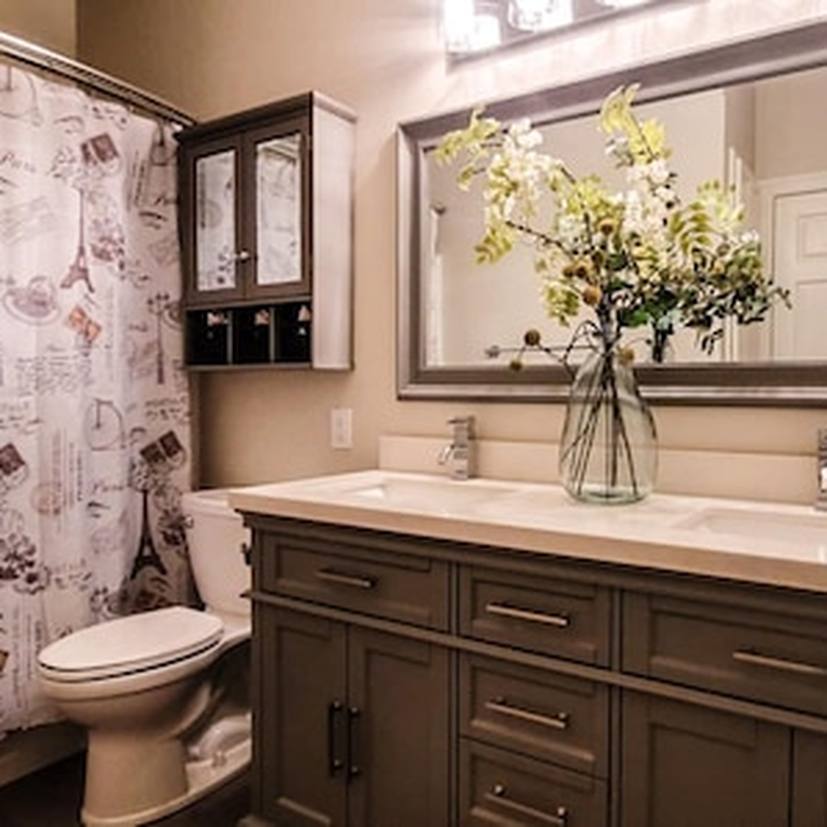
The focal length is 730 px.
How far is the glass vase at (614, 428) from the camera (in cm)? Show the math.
Edges: (608, 351), (608, 505)
Actual size ≈ 32.5 cm
Size in pixels = 505 − 351 = 154 px
Distance from the camera = focal length × actual size ÷ size in pixels = 730 × 32.5 ÷ 154 = 154.1 cm
